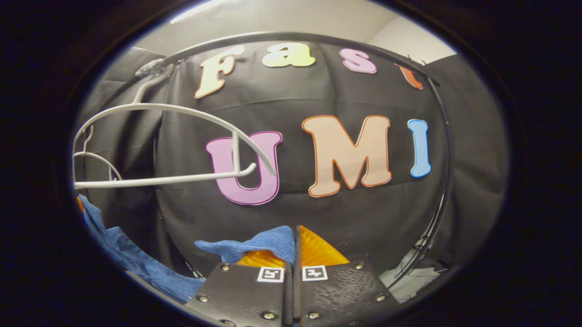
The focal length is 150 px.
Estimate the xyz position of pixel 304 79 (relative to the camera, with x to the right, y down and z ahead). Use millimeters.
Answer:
(52, -402, 481)

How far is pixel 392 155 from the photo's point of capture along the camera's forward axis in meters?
0.48

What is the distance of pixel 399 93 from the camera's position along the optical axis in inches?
19.06

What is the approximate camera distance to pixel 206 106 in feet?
1.58

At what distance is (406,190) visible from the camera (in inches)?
19.19

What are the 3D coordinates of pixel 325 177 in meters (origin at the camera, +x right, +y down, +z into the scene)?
(0.116, 0.041, 0.484)

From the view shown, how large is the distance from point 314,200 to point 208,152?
454mm

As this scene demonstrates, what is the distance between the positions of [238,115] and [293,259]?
531 millimetres

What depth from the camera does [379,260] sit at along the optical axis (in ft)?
1.63

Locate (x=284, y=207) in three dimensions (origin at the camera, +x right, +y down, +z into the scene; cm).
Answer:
(-2.5, 16.3, 49.1)

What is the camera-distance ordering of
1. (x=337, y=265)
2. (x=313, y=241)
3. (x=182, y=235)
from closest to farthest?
(x=337, y=265) → (x=313, y=241) → (x=182, y=235)

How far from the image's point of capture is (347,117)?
0.47 metres

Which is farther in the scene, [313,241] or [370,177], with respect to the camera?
[370,177]

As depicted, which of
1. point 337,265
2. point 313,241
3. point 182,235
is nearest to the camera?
point 337,265

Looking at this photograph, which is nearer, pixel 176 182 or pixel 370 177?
pixel 176 182

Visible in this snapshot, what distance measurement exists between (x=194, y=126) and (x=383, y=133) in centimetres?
77.9

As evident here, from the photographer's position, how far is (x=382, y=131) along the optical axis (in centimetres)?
46.9

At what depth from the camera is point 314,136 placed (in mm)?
464

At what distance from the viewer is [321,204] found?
49.3 cm

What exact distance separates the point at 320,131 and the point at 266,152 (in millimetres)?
199

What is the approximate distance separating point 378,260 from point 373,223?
0.31m

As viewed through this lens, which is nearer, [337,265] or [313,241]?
[337,265]

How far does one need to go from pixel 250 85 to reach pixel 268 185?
1.467ft
